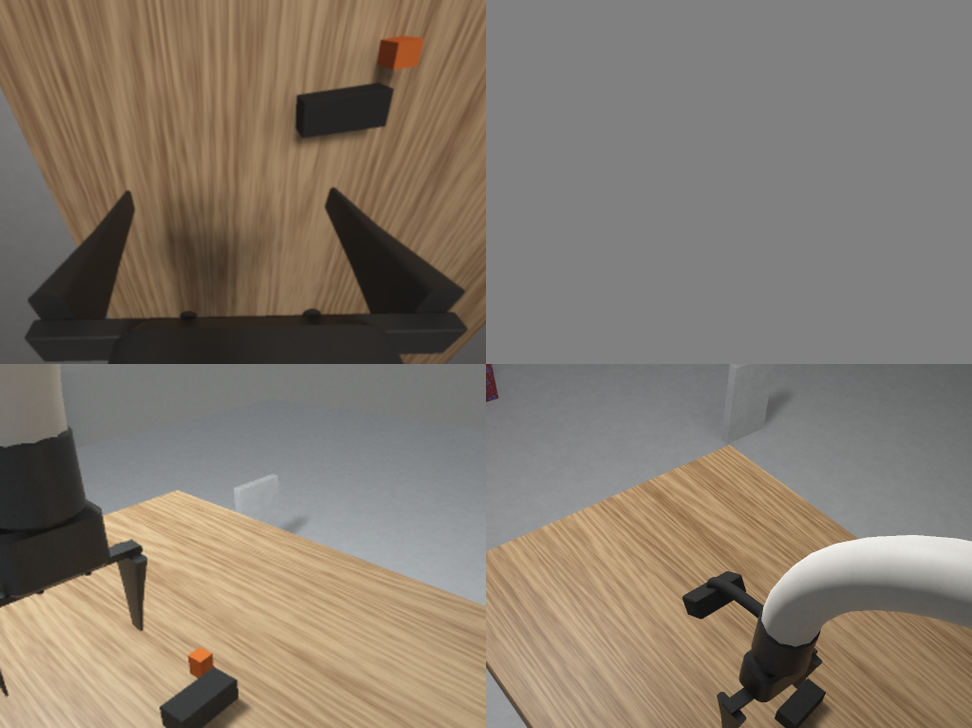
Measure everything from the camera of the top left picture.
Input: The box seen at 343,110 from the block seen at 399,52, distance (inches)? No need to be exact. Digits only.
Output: 2
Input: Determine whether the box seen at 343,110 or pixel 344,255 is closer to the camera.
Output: box seen at 343,110
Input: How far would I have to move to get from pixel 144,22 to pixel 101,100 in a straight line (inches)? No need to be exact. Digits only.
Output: 3
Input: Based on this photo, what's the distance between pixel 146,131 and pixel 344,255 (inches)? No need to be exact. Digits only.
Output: 12
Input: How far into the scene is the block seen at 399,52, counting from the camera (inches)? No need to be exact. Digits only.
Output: 9
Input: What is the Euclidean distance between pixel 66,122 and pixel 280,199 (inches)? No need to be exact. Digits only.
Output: 10
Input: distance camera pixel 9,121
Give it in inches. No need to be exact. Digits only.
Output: 43
